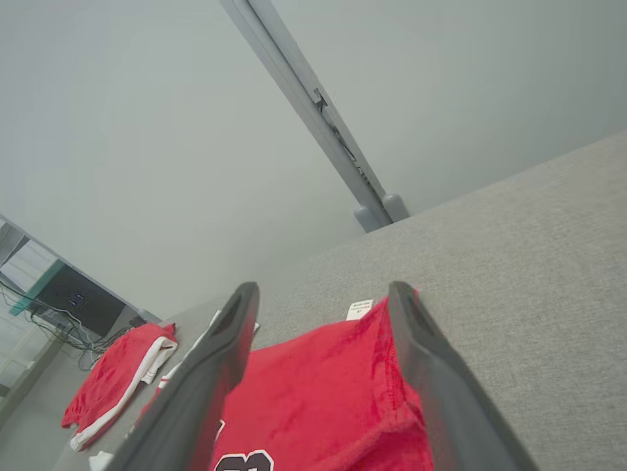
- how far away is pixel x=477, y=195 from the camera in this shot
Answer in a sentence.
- Pixel x=477, y=195 sits 35.9 cm from the camera.
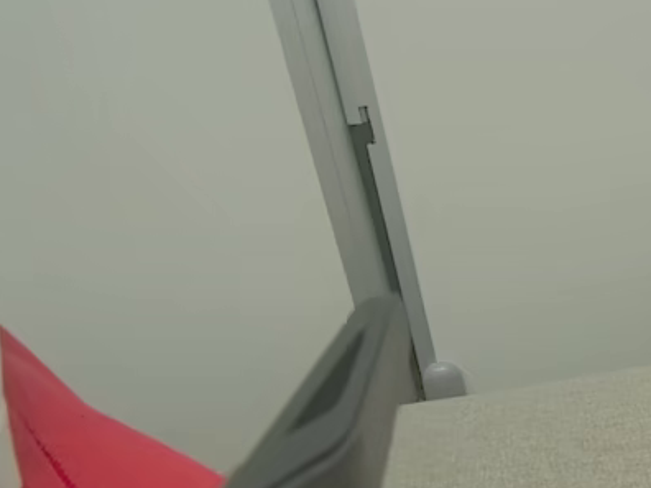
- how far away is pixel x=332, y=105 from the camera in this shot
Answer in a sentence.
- Pixel x=332, y=105 sits 74.0 cm from the camera.
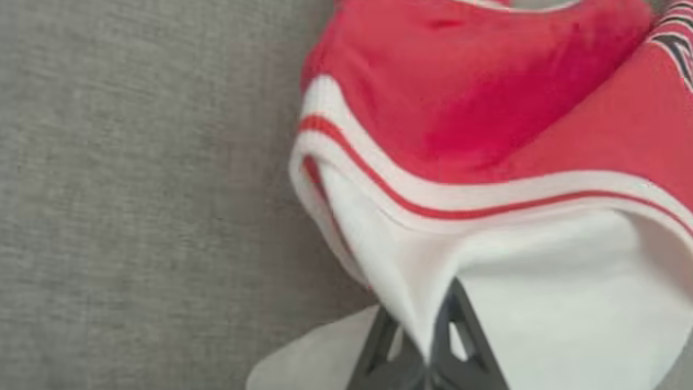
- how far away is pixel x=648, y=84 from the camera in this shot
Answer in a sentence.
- Pixel x=648, y=84 sits 17.0 cm from the camera.
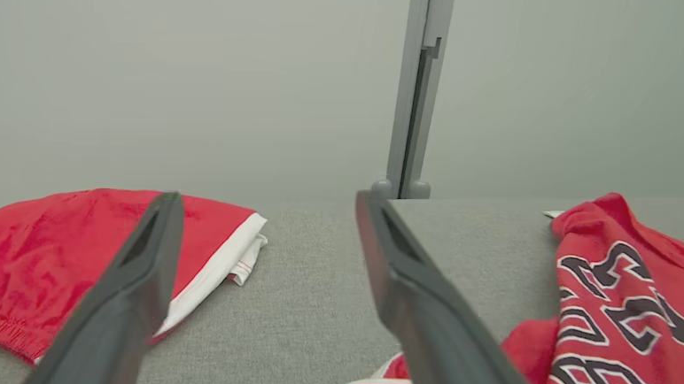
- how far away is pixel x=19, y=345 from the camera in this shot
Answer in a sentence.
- Pixel x=19, y=345 sits 23.9 cm from the camera.
